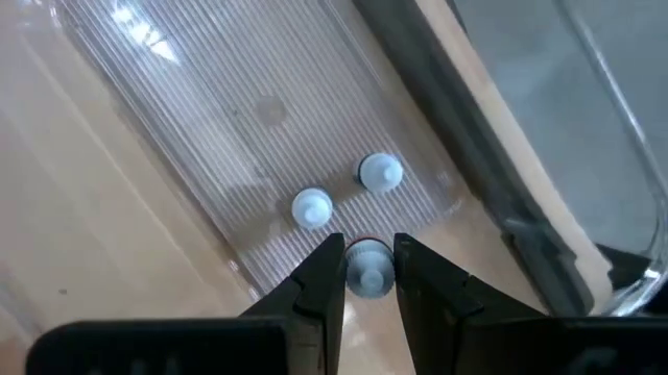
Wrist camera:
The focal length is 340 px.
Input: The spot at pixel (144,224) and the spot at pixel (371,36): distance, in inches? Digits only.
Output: 6.1
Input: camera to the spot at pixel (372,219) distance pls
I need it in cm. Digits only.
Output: 18.6
